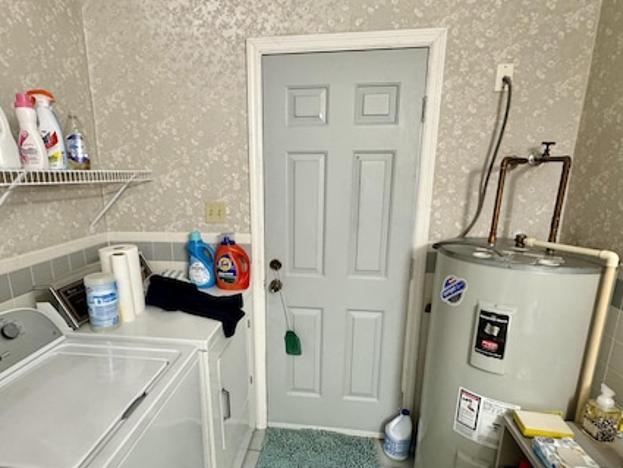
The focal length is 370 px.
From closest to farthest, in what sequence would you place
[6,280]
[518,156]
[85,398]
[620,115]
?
[85,398]
[6,280]
[620,115]
[518,156]

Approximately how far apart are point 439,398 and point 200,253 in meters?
1.28

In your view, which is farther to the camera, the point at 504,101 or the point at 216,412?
the point at 504,101

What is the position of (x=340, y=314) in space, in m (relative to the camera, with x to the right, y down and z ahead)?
(0.15, 0.44, 1.99)

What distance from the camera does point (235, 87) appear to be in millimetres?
1834

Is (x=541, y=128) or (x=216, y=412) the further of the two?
(x=541, y=128)

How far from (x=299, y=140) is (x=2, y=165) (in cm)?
121

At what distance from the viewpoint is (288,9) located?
5.83 ft

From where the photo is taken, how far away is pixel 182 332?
131cm

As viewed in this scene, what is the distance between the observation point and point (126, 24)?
181 centimetres

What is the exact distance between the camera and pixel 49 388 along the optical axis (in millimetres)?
940

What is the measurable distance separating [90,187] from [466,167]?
1.82m

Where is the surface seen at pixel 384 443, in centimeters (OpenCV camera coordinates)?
(40, 117, 201)

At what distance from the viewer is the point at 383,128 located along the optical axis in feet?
6.02

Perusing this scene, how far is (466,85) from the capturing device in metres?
1.78

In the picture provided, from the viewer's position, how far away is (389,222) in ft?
6.21

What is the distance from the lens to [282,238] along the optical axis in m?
1.95

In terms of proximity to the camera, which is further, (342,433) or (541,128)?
(342,433)

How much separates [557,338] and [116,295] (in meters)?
1.58

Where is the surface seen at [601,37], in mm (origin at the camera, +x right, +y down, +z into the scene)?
(1150, -773, 1671)

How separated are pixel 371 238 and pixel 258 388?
1.07 metres

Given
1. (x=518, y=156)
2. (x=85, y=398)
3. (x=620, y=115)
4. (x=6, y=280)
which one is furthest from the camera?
(x=518, y=156)

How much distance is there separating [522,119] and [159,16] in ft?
5.68
